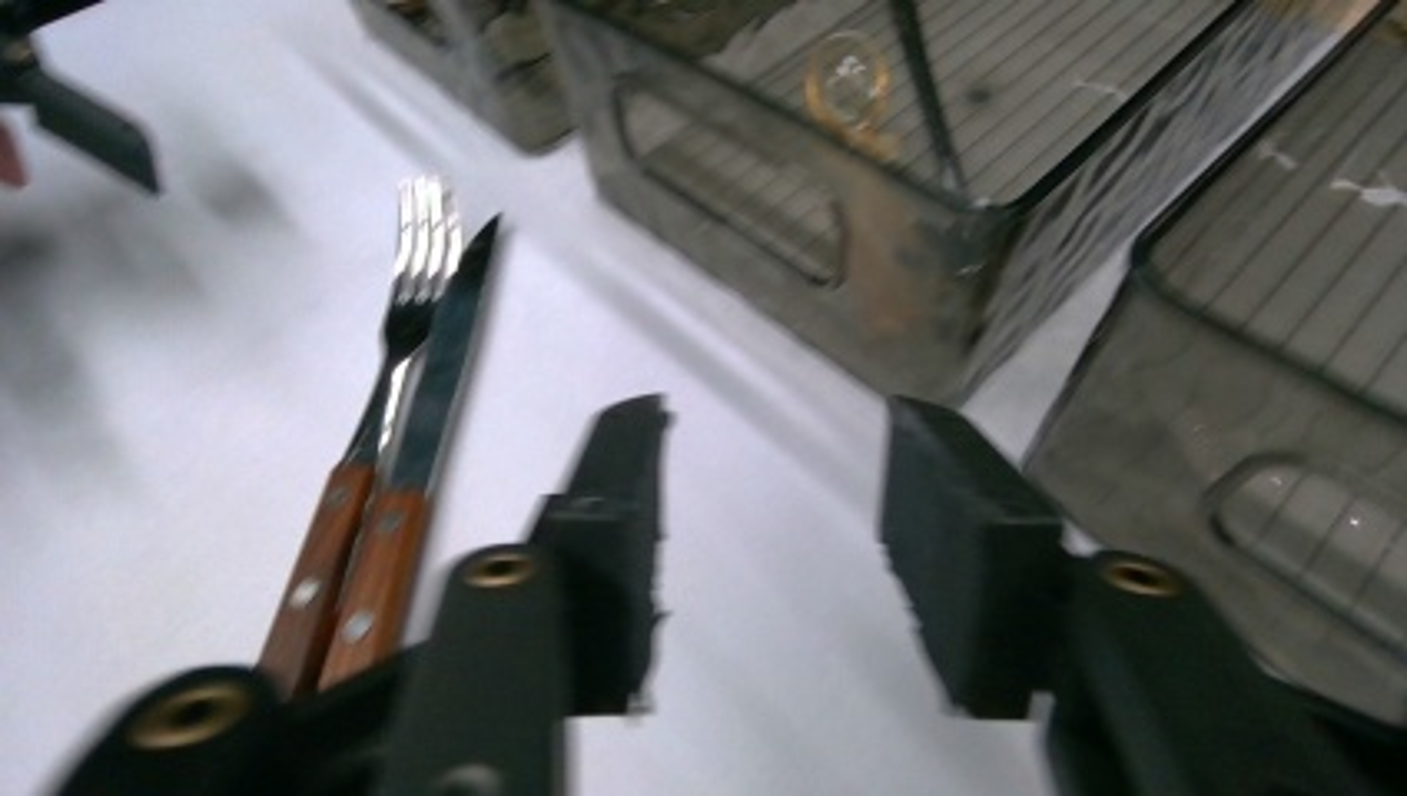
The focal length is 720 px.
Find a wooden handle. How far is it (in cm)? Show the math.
Position in the image: (379, 588)
Endpoints: (347, 584), (409, 600)
Apparent size = sqrt((409 - 347)**2 + (600 - 584)**2) = 64 px
Real size ~ 1.5 cm
Depth = focal length * real size / apparent size = 720 * 1.5 / 64 = 16.9 cm
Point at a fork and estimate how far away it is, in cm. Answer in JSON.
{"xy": [426, 223], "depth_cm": 26.4}
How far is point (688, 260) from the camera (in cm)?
23.7
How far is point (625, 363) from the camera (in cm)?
21.8
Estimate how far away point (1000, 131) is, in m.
0.256
